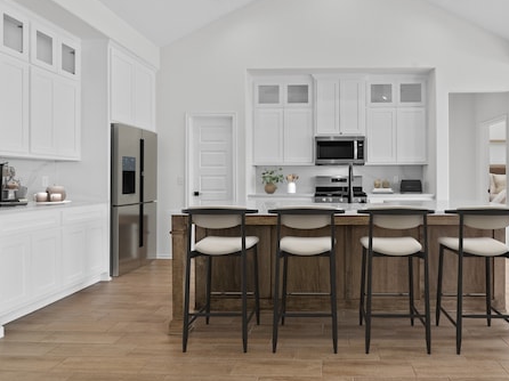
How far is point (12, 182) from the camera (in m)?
3.936
